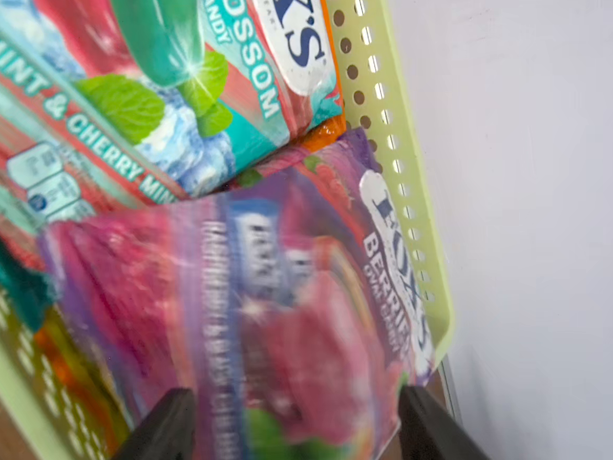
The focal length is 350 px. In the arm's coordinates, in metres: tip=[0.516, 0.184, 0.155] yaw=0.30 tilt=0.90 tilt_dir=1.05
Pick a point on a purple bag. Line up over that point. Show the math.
Purple bag: at (253, 283)
Going straight down, the gripper lands at: (224, 380)
Error right in the image ≈ 0.010 m
Error up in the image ≈ 0.028 m
Image right, in the arm's axes = (cos(yaw), sin(yaw)) = (cos(0.30), sin(0.30)) = (0.955, 0.296)
Image up, in the arm's axes = (-sin(yaw), cos(yaw)) = (-0.296, 0.955)
Move = error right × image right + error up × image up = 0.010 × (0.955, 0.296) + 0.028 × (-0.296, 0.955) = (0.001, 0.030) m
Target = tip + move = (0.516, 0.184) + (0.001, 0.030) = (0.517, 0.214) m
Distance to move = √(0.001² + 0.030²) = 0.030 m
Lined up before the move (within 0.02 m)? 0.030 ≥ 0.02, so no
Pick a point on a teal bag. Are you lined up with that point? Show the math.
Teal bag: at (90, 54)
Going straight down, the gripper lands at: (224, 380)
Error right in the image ≈ -0.043 m
Error up in the image ≈ 0.093 m
Image right, in the arm's axes = (cos(yaw), sin(yaw)) = (cos(0.30), sin(0.30)) = (0.955, 0.296)
Image up, in the arm's axes = (-sin(yaw), cos(yaw)) = (-0.296, 0.955)
Move = error right × image right + error up × image up = -0.043 × (0.955, 0.296) + 0.093 × (-0.296, 0.955) = (-0.069, 0.076) m
Target = tip + move = (0.516, 0.184) + (-0.069, 0.076) = (0.447, 0.260) m
Distance to move = √((-0.069)² + 0.076²) = 0.103 m
Lined up (within 0.02 m)? 0.103 ≥ 0.02, so no
